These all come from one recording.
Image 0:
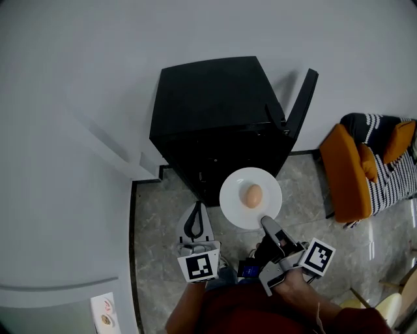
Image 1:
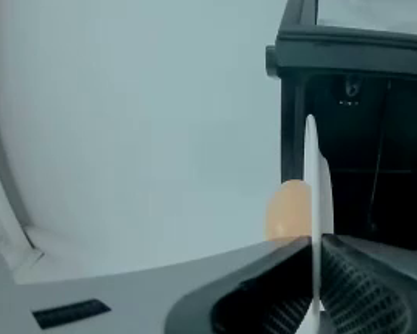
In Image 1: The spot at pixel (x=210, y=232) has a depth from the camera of 38.9 in.
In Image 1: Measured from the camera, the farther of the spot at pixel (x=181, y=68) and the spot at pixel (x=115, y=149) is the spot at pixel (x=115, y=149).
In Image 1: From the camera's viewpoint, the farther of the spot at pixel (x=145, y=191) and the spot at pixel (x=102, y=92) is the spot at pixel (x=145, y=191).
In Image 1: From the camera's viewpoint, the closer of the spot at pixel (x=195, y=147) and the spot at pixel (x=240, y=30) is the spot at pixel (x=240, y=30).
